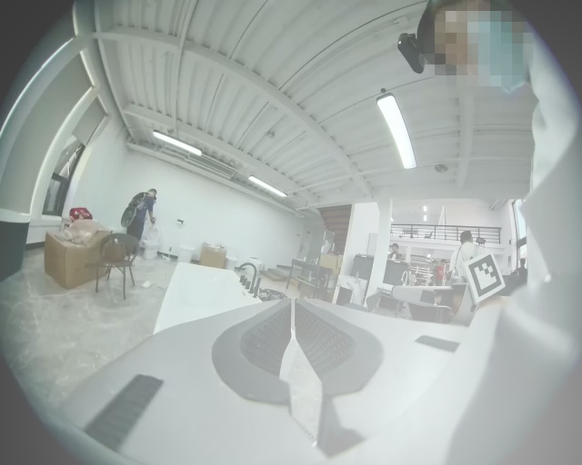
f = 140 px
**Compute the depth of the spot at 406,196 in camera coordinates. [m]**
about 2.4m

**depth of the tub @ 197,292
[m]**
about 1.2m

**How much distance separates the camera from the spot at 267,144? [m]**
about 2.4m

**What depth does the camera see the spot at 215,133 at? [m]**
about 2.2m

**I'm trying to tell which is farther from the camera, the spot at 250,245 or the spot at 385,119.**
the spot at 250,245

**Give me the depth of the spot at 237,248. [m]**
about 4.3m

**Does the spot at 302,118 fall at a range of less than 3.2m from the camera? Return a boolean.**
true

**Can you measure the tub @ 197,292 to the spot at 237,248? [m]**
about 3.1m

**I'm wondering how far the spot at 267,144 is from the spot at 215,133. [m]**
about 1.1m

